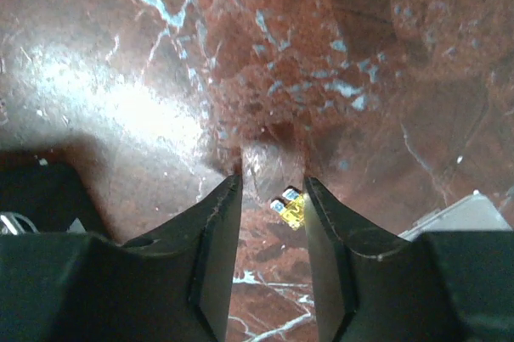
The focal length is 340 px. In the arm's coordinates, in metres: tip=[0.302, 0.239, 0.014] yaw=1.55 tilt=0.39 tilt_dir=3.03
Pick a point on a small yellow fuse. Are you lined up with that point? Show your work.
Small yellow fuse: pixel (290, 206)
Spot straight below the gripper: (261, 178)
Gap right in the picture ≈ 0.013 m
Gap up in the picture ≈ -0.016 m
Picture right, in the arm's axes = (cos(yaw), sin(yaw)) = (cos(1.55), sin(1.55)) = (0.021, 1.000)
Picture up, in the arm's axes = (-sin(yaw), cos(yaw)) = (-1.000, 0.021)
Move = gap right × picture right + gap up × picture up = 0.013 × (0.021, 1.000) + (-0.016) × (-1.000, 0.021) = (0.016, 0.013) m
Target = tip + move = (0.302, 0.239) + (0.016, 0.013) = (0.318, 0.252) m
Length of the move = √(0.016² + 0.013²) = 0.021 m
Lined up (within 0.02 m)? 0.021 ≥ 0.02, so no
